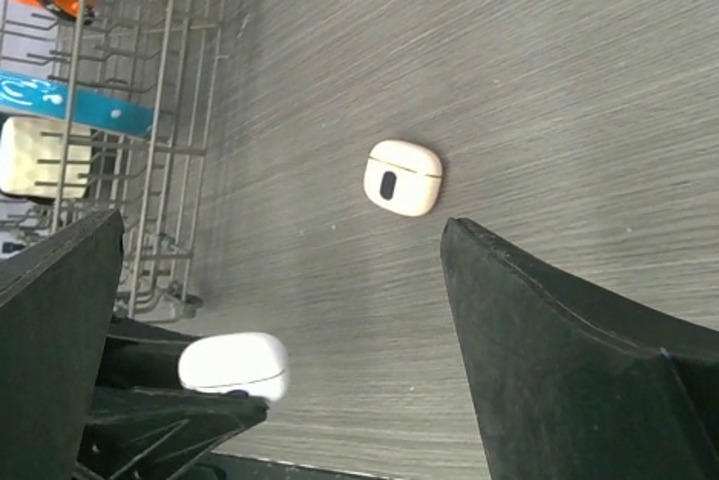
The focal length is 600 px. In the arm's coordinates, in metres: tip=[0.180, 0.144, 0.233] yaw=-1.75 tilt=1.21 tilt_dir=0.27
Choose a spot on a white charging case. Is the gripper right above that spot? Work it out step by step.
White charging case: at (249, 361)
Where the gripper would land: (628, 240)
Error right in the picture ≈ -0.120 m
Error up in the picture ≈ -0.057 m
Picture right, in the arm's axes = (cos(yaw), sin(yaw)) = (cos(-1.75), sin(-1.75)) = (-0.178, -0.984)
Picture up, in the arm's axes = (-sin(yaw), cos(yaw)) = (0.984, -0.178)
Move = error right × picture right + error up × picture up = -0.120 × (-0.178, -0.984) + (-0.057) × (0.984, -0.178) = (-0.035, 0.128) m
Goal = tip + move = (0.180, 0.144) + (-0.035, 0.128) = (0.145, 0.272) m
Length of the move = √((-0.035)² + 0.128²) = 0.133 m
Lined up (within 0.02 m)? 0.133 ≥ 0.02, so no
